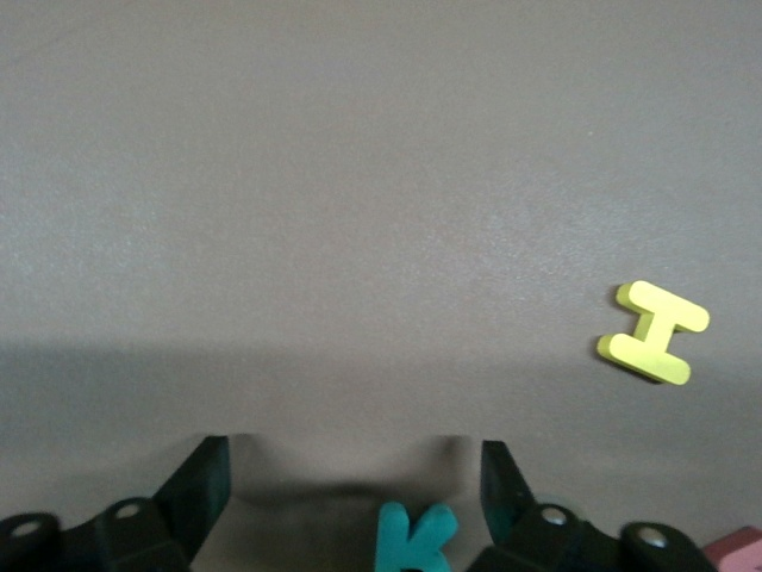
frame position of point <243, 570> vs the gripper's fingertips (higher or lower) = lower
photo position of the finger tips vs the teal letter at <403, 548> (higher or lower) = higher
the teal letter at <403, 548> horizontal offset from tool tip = 1.6 cm to the right
